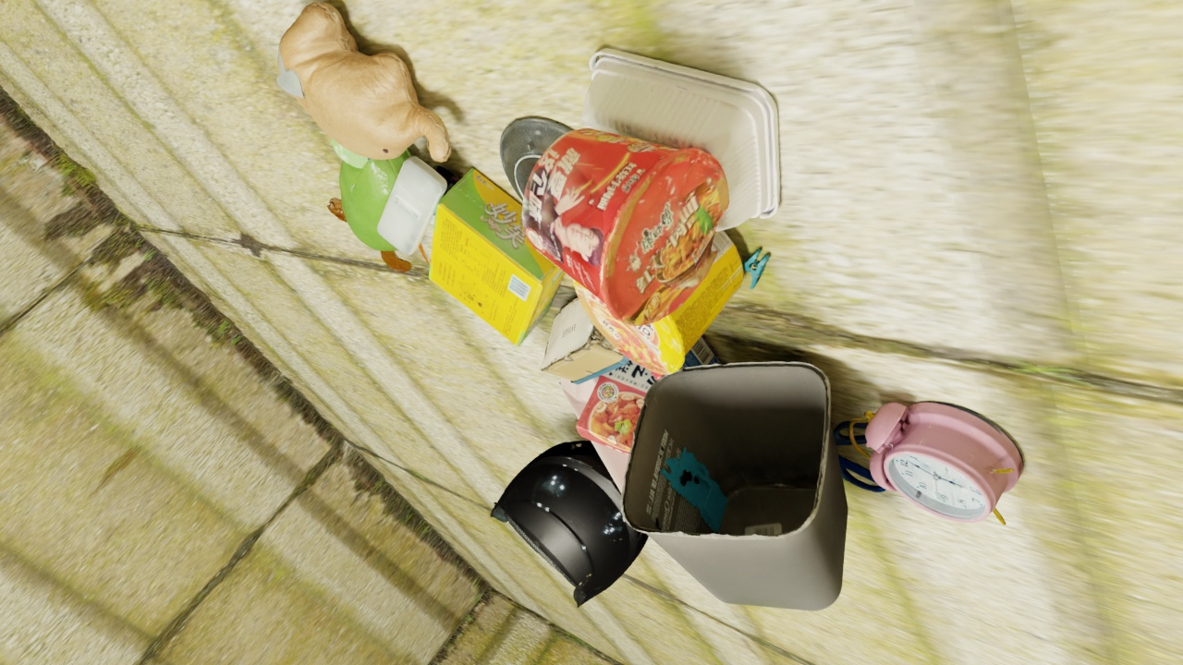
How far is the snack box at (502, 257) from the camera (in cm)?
105.4
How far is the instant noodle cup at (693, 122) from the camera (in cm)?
70.4
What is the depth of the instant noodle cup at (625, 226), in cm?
64.7
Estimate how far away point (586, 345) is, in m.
0.993
